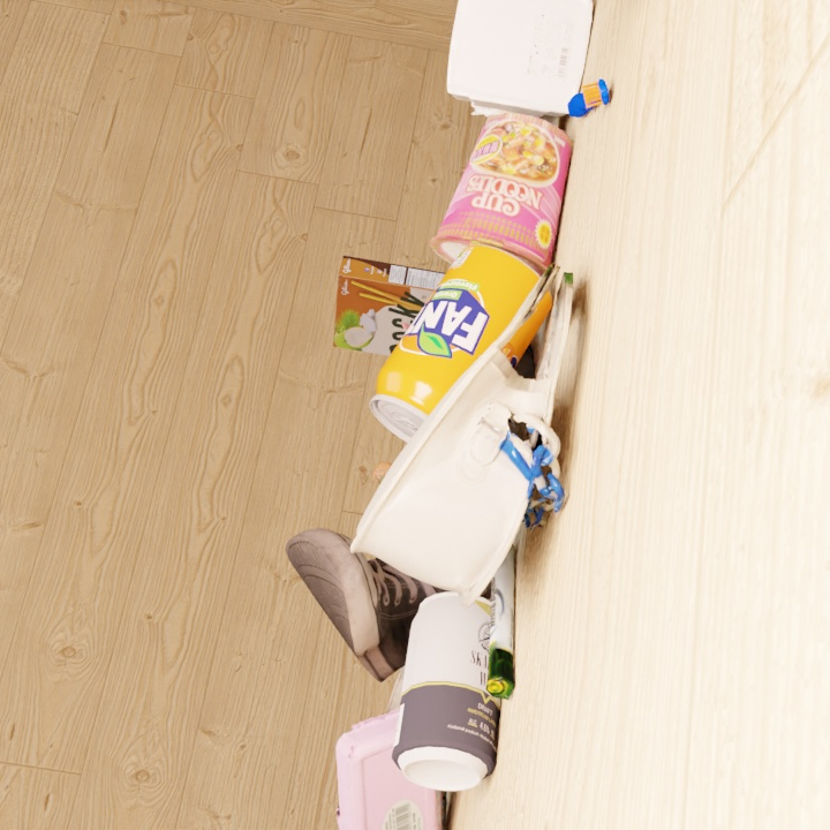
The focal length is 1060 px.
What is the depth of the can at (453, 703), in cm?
69.0
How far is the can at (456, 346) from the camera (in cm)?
75.7
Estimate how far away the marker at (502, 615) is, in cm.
68.8
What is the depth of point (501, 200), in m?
0.76
